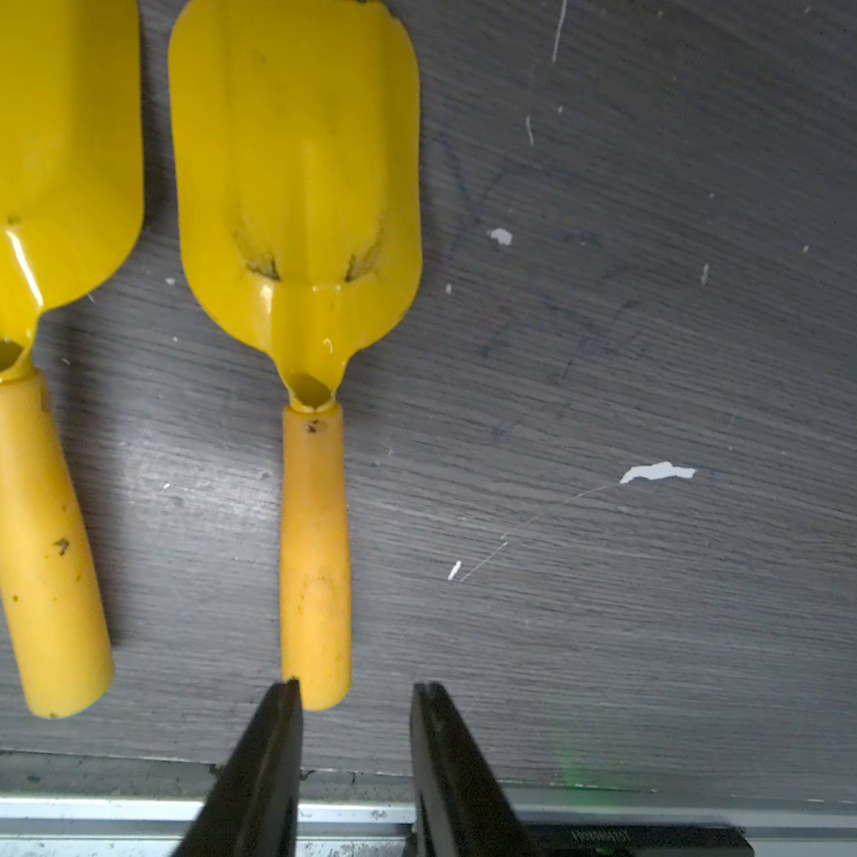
After going 40 millimetres forward, am I still short of the yellow shovel @ (293, 78)?
Options: Yes | No
Yes
Say whether the wooden handle @ (46, 573) is less than 140 millimetres from the pincer tips.
Options: No | Yes
Yes
Is the yellow shovel @ (293, 78) sitting left or right of the fingertips?
Options: left | right
left
